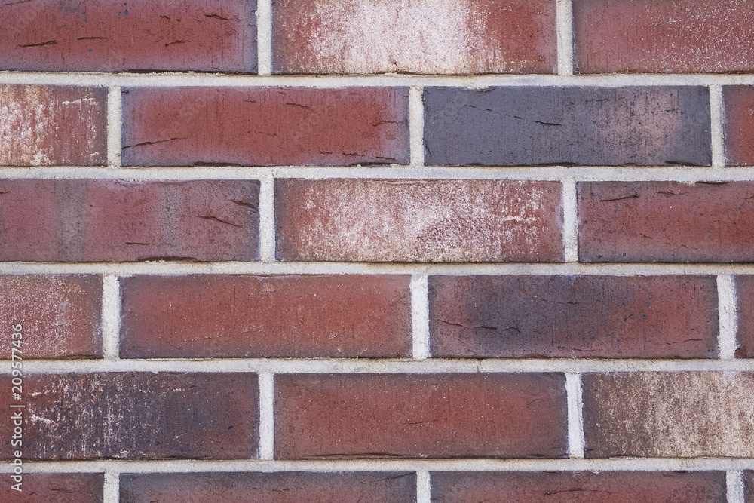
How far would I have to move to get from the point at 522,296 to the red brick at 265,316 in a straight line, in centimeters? 21.4 centimeters
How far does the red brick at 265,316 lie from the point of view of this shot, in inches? 29.1 inches
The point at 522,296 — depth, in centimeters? 74.5 centimeters
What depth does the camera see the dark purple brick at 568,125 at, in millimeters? 751 millimeters
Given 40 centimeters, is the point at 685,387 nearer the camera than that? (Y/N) N
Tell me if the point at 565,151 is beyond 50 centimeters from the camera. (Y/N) Y
